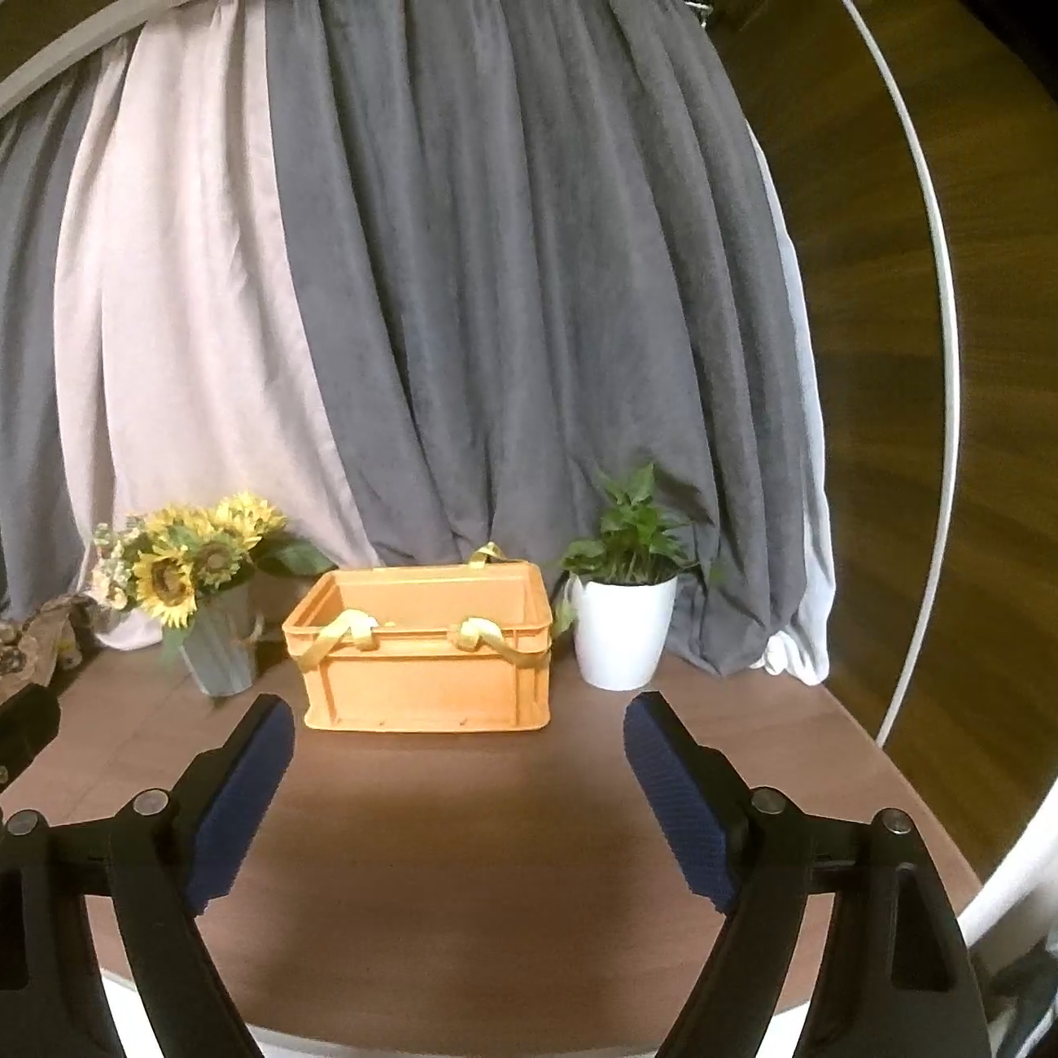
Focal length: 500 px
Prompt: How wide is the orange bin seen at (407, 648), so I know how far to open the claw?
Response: 27.5 centimeters, roughly.

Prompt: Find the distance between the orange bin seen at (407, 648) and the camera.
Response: I'd estimate 51.5 centimeters.

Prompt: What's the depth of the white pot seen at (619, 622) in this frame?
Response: Its depth is about 56.7 centimeters.

